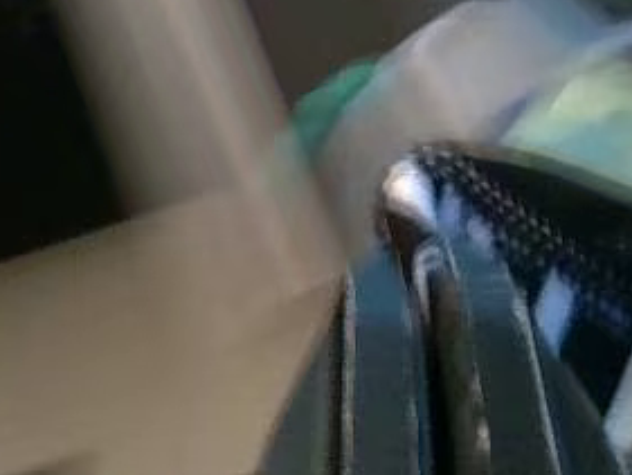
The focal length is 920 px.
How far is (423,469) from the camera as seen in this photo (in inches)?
2.90

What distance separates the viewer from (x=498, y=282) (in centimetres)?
9.1

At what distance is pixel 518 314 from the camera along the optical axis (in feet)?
0.29

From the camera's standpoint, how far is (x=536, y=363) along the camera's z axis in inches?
3.22

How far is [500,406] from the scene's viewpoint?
7.6 centimetres

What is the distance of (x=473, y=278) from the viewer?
91 millimetres

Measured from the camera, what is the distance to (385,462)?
0.07 meters
